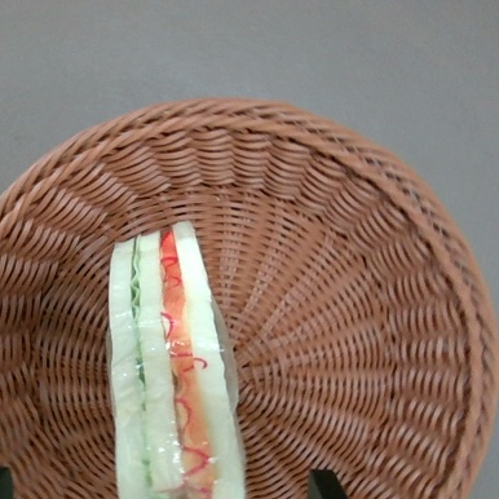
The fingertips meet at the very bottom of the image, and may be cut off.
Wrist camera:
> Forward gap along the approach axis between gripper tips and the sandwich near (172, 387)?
5.2 centimetres
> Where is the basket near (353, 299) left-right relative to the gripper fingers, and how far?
right: 10.2 centimetres
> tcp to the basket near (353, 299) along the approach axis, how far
13.9 centimetres
